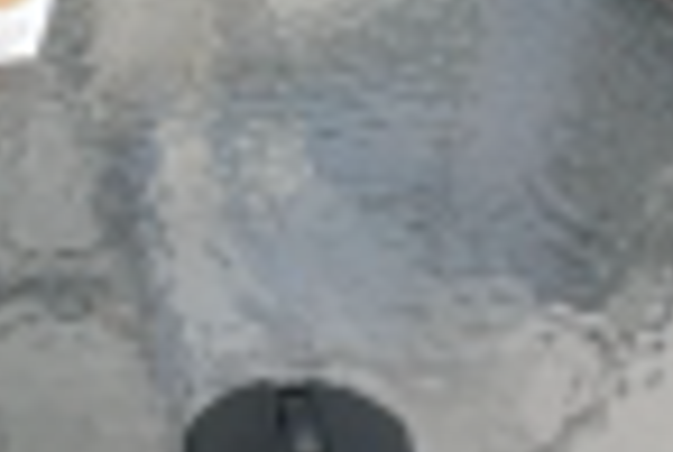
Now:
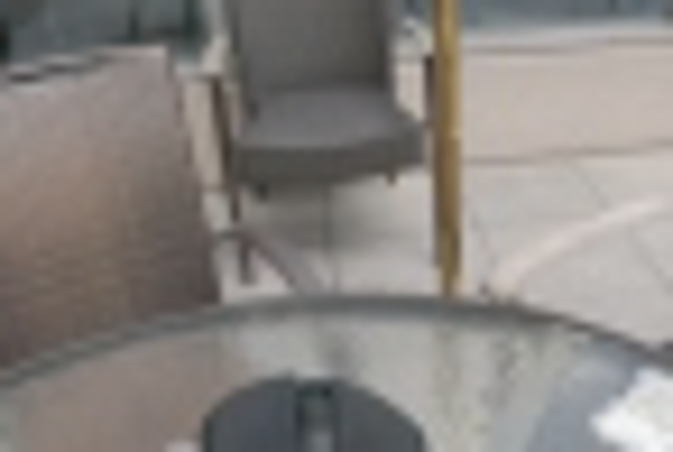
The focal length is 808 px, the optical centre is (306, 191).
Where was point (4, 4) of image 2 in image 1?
out of view
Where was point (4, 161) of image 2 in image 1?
out of view
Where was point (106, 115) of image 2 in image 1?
out of view
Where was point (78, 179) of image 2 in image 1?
out of view
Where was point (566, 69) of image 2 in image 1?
out of view
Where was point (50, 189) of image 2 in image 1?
out of view
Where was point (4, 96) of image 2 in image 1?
out of view
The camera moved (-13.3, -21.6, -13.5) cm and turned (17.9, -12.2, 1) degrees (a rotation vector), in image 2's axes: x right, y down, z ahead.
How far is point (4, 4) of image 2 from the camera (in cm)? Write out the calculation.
Same point in image 1: out of view, so can't triangulate
Depth by eye ≈ 309.0 cm
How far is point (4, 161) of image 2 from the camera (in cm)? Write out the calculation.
Same point in image 1: out of view, so can't triangulate
Depth by eye ≈ 137.0 cm
